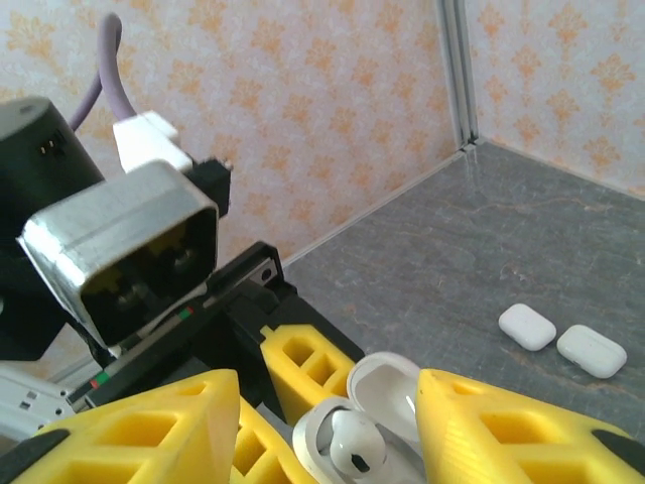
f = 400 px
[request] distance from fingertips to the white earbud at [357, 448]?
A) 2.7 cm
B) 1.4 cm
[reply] A
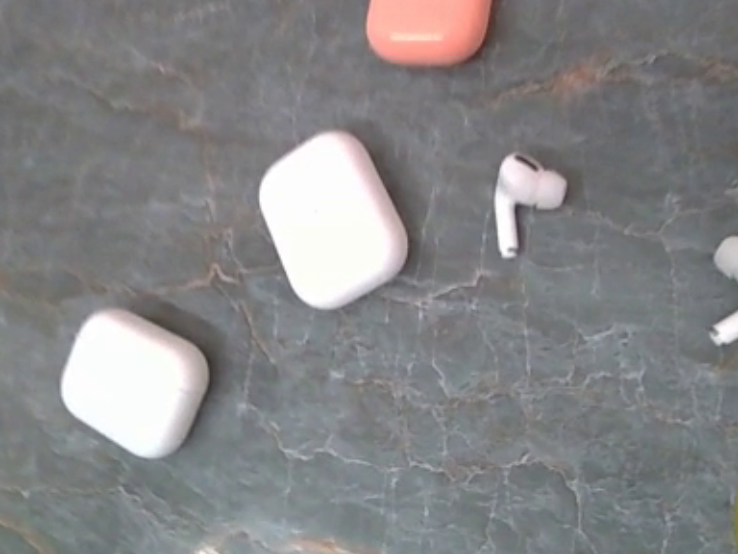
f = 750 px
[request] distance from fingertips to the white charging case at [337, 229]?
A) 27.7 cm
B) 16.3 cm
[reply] B
